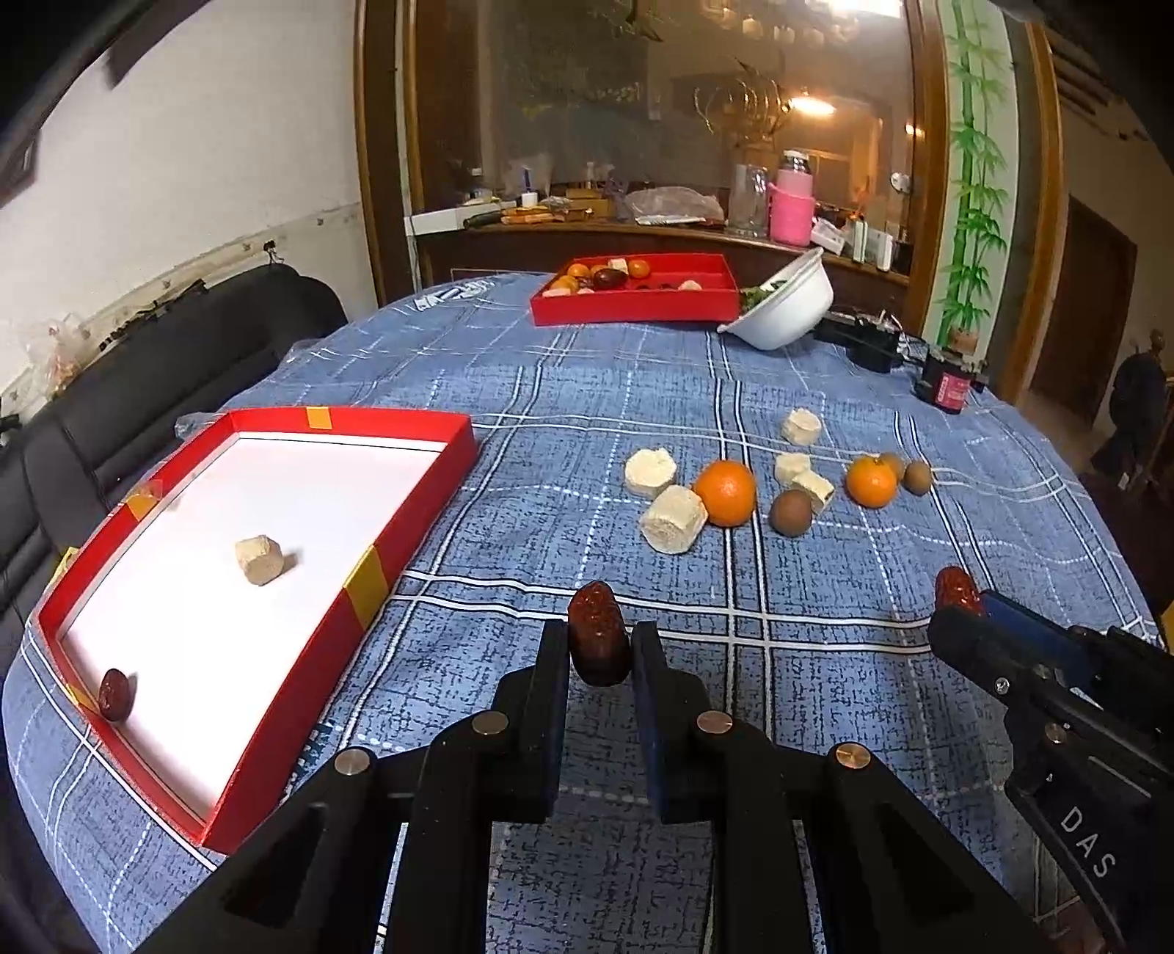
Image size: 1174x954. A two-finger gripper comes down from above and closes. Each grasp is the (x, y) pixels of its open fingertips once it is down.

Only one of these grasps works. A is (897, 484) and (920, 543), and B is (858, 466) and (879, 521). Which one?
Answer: B

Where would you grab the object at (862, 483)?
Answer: [[823, 473], [911, 508]]

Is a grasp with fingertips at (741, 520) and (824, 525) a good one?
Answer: No

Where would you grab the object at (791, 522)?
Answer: [[770, 494], [798, 556]]

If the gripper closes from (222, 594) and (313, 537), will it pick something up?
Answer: Yes

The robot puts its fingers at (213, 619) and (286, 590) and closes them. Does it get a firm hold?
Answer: No

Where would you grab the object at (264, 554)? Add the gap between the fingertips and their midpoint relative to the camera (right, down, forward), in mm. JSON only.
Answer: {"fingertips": [[239, 611], [290, 534]], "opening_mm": 54, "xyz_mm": [-166, 25, 187]}

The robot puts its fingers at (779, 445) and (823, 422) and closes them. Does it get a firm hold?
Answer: Yes

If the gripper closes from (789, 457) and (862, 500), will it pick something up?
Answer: No

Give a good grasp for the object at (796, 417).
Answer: [[768, 422], [831, 443]]

